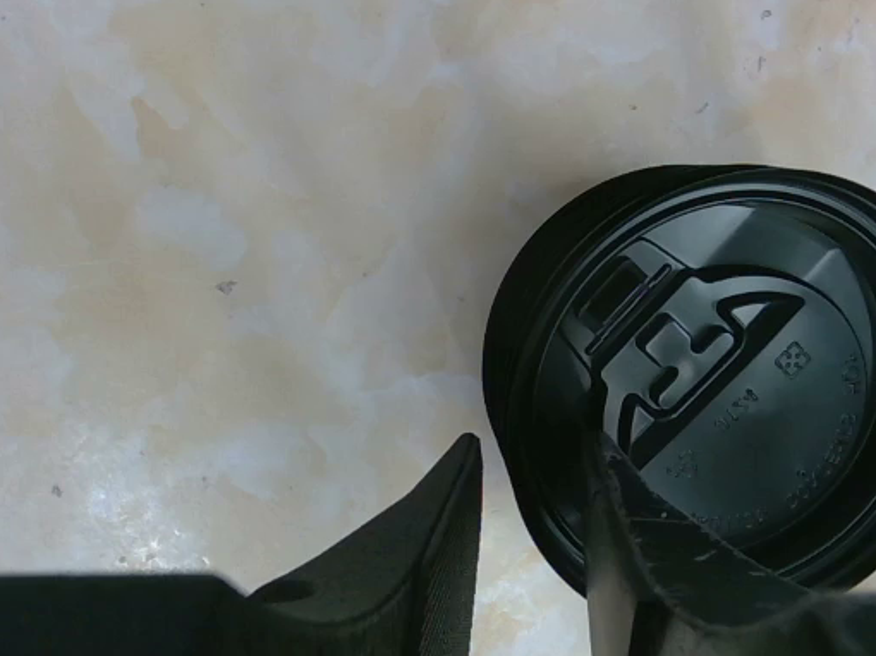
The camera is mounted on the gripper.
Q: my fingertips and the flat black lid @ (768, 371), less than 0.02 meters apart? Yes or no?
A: no
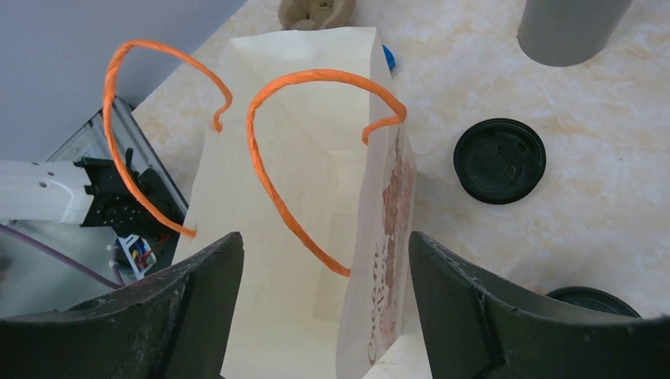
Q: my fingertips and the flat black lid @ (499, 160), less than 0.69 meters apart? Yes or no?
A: yes
